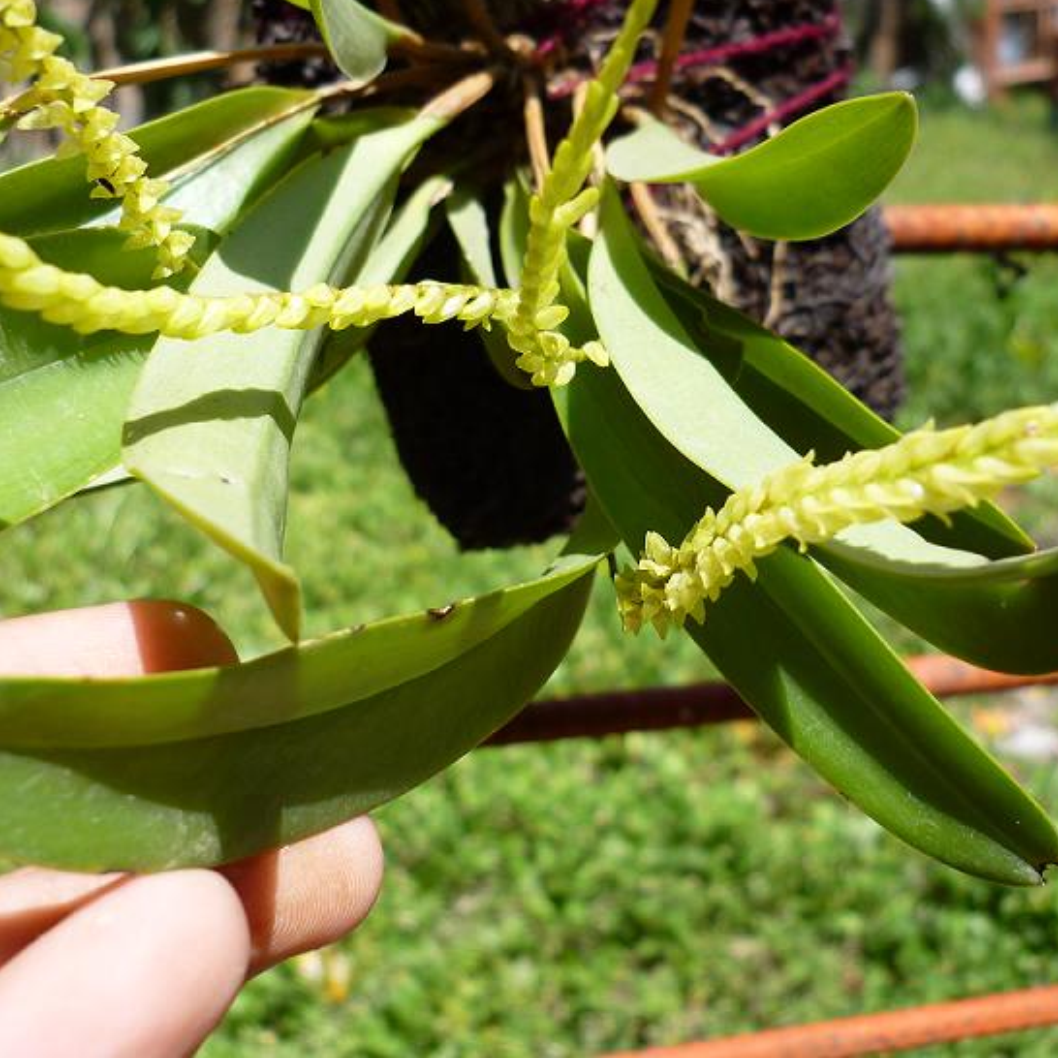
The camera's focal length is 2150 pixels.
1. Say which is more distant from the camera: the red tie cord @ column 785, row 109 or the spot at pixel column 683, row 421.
The red tie cord @ column 785, row 109 is the more distant one.
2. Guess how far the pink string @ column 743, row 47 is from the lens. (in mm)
272 mm from the camera.
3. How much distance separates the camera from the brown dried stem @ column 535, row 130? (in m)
0.254 m.
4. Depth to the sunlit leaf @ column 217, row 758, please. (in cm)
20.0 cm, roughly.
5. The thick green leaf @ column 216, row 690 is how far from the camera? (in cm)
It's about 19.5 cm away.
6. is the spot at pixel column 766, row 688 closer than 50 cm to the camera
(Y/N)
Y.
